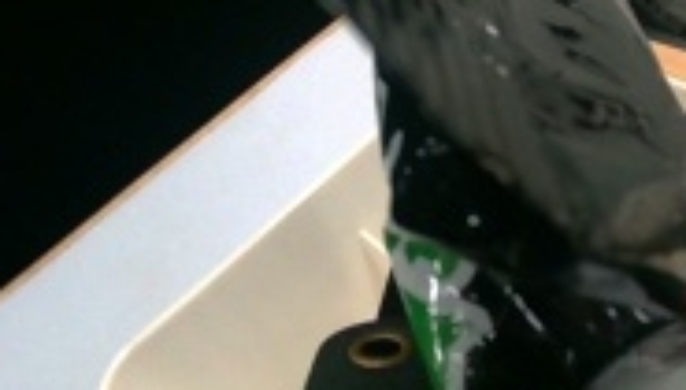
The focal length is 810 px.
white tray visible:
true
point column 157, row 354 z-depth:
13.1 in
